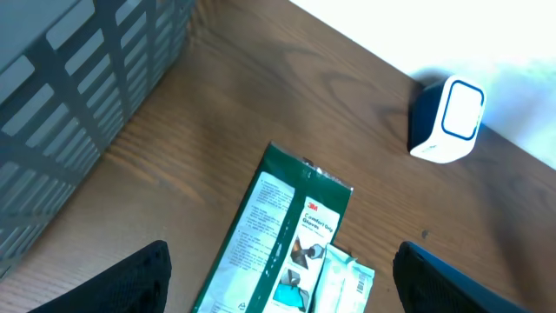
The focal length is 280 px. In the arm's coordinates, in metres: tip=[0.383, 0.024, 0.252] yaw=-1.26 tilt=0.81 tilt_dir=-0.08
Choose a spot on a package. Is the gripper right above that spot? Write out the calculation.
Package: at (265, 270)
Going straight down, the gripper lands at: (193, 241)
Error right in the image ≈ 0.084 m
Error up in the image ≈ -0.033 m
Image right, in the arm's axes = (cos(yaw), sin(yaw)) = (cos(-1.26), sin(-1.26)) = (0.306, -0.952)
Image up, in the arm's axes = (-sin(yaw), cos(yaw)) = (0.952, 0.306)
Move = error right * image right + error up * image up = 0.084 * (0.306, -0.952) + (-0.033) * (0.952, 0.306) = (-0.006, -0.090) m
Target = tip + move = (0.383, 0.024) + (-0.006, -0.090) = (0.377, -0.066) m
Length of the move = sqrt((-0.006)^2 + (-0.090)^2) = 0.090 m
Lined up (within 0.02 m)? 0.090 >= 0.02, so no
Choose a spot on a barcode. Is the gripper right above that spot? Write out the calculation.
Barcode: at (361, 276)
Going straight down, the gripper lands at: (193, 241)
Error right in the image ≈ 0.219 m
Error up in the image ≈ -0.045 m
Image right, in the arm's axes = (cos(yaw), sin(yaw)) = (cos(-1.26), sin(-1.26)) = (0.306, -0.952)
Image up, in the arm's axes = (-sin(yaw), cos(yaw)) = (0.952, 0.306)
Move = error right * image right + error up * image up = 0.219 * (0.306, -0.952) + (-0.045) * (0.952, 0.306) = (0.024, -0.222) m
Target = tip + move = (0.383, 0.024) + (0.024, -0.222) = (0.407, -0.198) m
Length of the move = sqrt(0.024^2 + (-0.222)^2) = 0.223 m
Lined up (within 0.02 m)? 0.223 >= 0.02, so no
